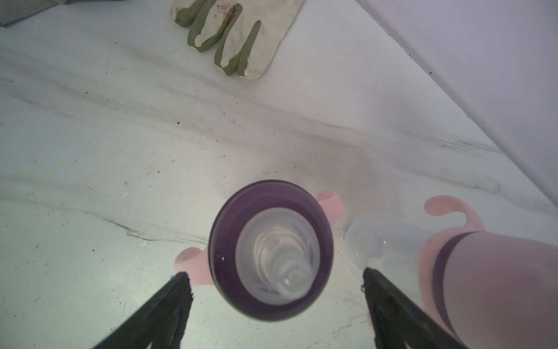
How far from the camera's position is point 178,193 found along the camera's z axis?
23.0 centimetres

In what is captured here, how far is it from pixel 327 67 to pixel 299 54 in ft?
0.145

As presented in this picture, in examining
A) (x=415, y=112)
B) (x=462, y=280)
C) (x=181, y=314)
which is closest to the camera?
(x=181, y=314)

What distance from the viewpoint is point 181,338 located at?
0.287 feet

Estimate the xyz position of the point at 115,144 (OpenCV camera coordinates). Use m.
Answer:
(-0.187, -0.028, 0.228)

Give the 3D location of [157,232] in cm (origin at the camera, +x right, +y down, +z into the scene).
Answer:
(-13.3, 6.5, 22.0)

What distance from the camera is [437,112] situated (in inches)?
11.90

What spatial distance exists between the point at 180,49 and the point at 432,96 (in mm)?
374

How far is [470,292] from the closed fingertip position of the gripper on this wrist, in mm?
107

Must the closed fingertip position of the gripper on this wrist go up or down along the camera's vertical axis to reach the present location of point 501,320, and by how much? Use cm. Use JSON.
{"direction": "down", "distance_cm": 1.7}

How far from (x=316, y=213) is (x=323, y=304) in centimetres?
19.1

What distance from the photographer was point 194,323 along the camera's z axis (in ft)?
0.696

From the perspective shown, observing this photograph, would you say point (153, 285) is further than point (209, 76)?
No

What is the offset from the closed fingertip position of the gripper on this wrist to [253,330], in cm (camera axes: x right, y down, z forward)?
(-2.6, 11.7, 12.5)

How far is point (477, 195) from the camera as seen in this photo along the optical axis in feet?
0.953

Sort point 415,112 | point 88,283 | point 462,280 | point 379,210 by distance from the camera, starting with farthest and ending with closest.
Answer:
point 415,112 > point 379,210 > point 88,283 > point 462,280

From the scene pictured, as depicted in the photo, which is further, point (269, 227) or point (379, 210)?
point (379, 210)

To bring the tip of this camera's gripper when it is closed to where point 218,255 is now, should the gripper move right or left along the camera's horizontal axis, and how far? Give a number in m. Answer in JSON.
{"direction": "left", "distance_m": 0.029}

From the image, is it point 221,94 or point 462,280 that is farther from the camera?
point 221,94

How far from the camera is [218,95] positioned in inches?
10.03

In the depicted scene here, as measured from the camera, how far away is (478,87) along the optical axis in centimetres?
30.3

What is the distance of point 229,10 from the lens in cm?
26.4

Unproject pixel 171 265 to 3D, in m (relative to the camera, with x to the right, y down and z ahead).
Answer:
(-0.115, 0.099, 0.217)

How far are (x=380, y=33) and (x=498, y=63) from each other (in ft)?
0.530

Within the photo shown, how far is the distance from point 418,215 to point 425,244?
15.9 centimetres

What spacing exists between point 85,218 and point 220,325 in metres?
0.182

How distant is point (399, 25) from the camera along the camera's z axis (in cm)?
32.1
